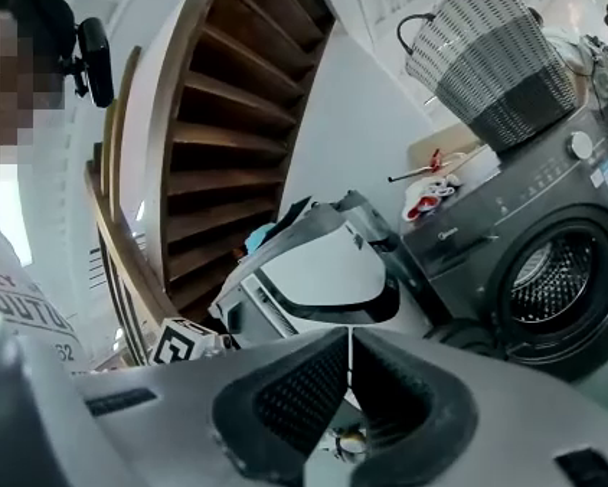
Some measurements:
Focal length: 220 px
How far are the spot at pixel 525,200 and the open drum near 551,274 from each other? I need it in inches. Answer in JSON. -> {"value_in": 19.9}
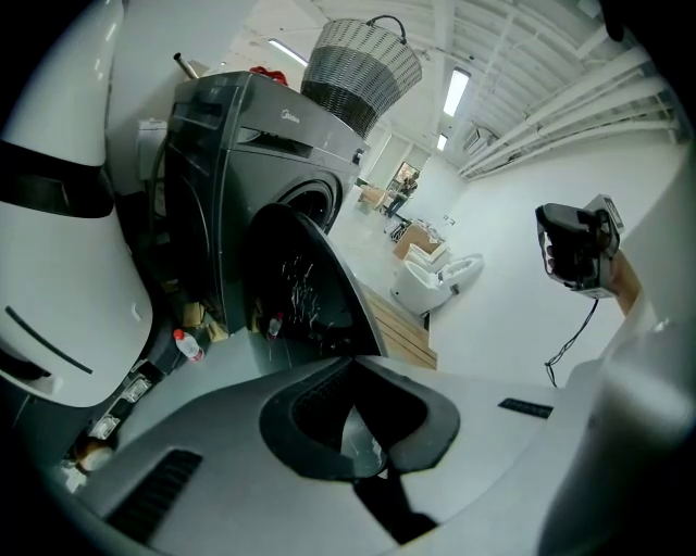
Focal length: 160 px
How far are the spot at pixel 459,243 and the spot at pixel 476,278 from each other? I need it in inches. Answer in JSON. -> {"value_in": 49.7}
